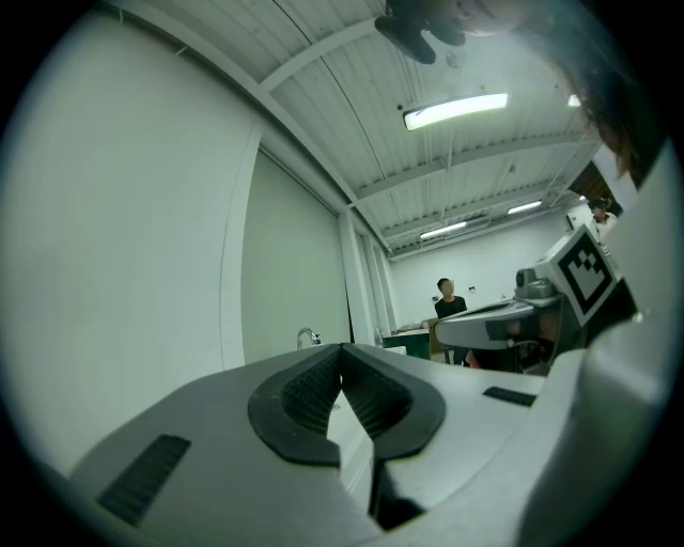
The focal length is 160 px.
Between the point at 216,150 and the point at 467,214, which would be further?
the point at 467,214

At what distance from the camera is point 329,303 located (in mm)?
1612

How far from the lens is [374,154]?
174.9cm

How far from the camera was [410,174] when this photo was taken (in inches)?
78.57

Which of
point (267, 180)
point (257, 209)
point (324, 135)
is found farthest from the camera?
point (324, 135)

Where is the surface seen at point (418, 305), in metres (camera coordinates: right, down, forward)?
(2.163, 0.988, 4.101)

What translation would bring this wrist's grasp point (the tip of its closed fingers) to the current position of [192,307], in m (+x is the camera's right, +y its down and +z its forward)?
(-0.521, 0.081, 0.334)

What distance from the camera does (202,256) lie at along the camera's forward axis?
0.52m

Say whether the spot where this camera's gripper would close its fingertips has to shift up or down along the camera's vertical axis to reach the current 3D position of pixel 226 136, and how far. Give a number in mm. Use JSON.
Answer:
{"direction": "up", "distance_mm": 839}

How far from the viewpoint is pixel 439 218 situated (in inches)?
125.31

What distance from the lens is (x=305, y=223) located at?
156.1cm

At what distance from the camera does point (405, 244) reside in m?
4.27

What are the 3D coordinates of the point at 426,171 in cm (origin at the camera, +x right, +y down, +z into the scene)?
(122.2, -136.3, 188.8)

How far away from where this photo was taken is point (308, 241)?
1541mm

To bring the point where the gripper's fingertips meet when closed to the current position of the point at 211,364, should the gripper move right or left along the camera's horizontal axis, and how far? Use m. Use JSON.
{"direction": "left", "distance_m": 0.465}

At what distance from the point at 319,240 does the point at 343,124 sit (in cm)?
128.1

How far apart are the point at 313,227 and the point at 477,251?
4421mm

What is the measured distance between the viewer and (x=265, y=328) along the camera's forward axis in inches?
34.41

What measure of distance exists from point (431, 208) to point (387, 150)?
1.94 metres

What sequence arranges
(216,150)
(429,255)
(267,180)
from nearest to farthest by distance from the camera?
(216,150), (267,180), (429,255)

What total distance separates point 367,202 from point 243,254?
7.682ft

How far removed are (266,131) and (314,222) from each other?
1008 millimetres

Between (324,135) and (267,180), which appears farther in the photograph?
(324,135)

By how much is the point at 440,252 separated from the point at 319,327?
4144 millimetres

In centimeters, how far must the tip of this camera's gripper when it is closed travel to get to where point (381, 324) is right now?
286.2

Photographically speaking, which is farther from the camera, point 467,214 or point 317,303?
point 467,214

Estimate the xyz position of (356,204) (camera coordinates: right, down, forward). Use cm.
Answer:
(26.4, -99.4, 238.0)
